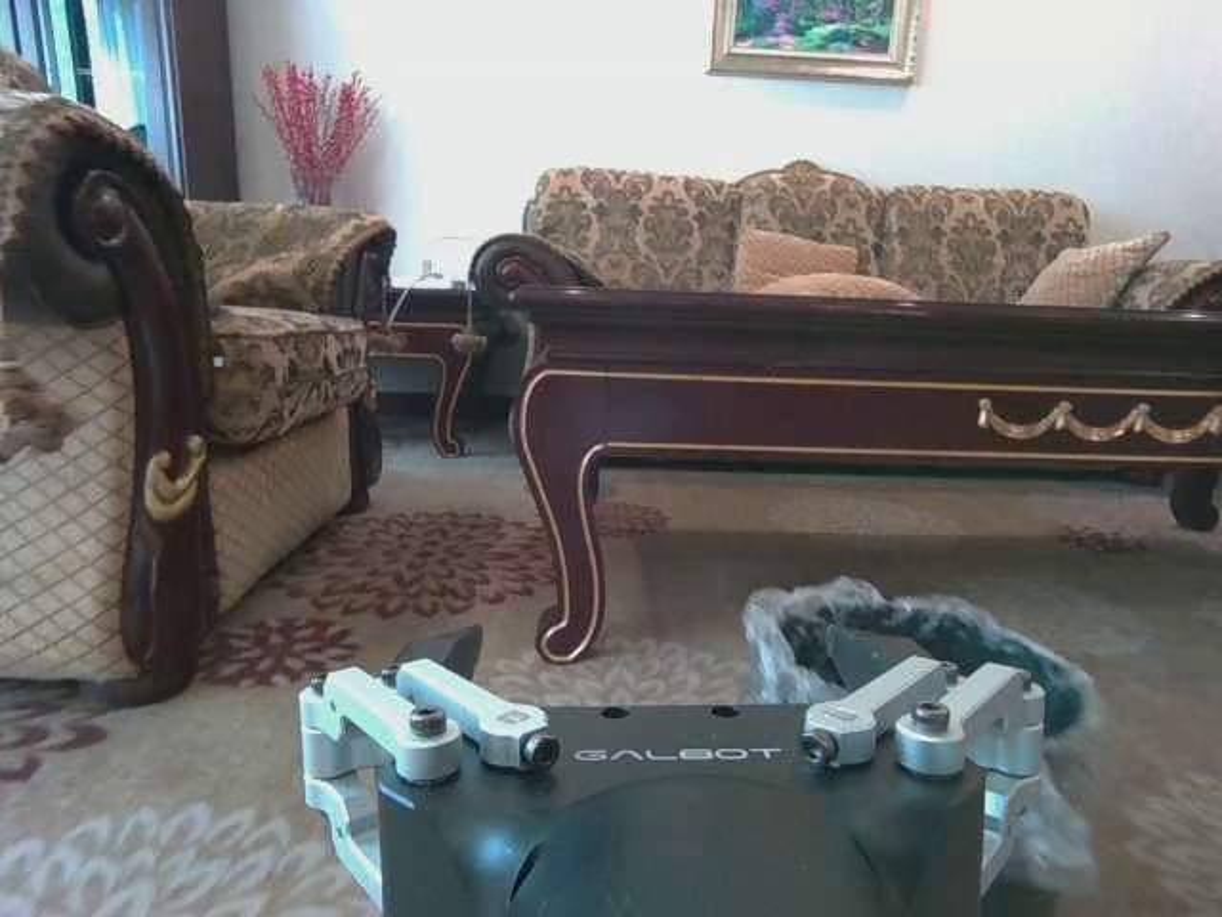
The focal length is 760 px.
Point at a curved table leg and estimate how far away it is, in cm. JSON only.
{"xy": [558, 444], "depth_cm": 99.7}
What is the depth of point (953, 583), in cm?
142.1
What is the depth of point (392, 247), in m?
1.75
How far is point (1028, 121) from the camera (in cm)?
297.1
